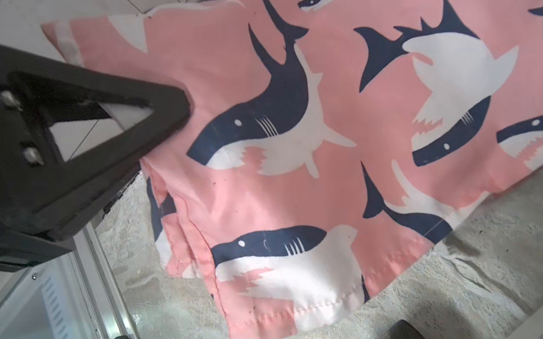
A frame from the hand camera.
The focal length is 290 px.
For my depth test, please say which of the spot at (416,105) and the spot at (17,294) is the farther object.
the spot at (17,294)
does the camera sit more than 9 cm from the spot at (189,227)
yes
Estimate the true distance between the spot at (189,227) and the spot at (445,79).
20.8 cm
